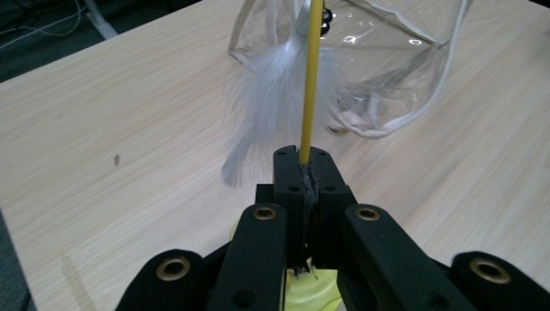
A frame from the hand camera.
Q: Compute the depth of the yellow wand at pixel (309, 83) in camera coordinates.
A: approx. 3.6 inches
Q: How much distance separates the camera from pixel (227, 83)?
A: approx. 14.9 inches
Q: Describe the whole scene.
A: A black gripper holds a thin yellow stick upright over a light wood-grain tabletop. Behind it are a fluffy white feather and a clear plastic pouch with white edging, and something yellow is partly visible beneath the gripper. A dark floor with a pale cable shows past the edge of the table.
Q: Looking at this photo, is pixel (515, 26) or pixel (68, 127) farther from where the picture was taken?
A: pixel (515, 26)
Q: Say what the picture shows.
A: A black gripper is grasping a thin yellow stick above a light wooden table, with a white feather and a clear plastic pouch behind it.
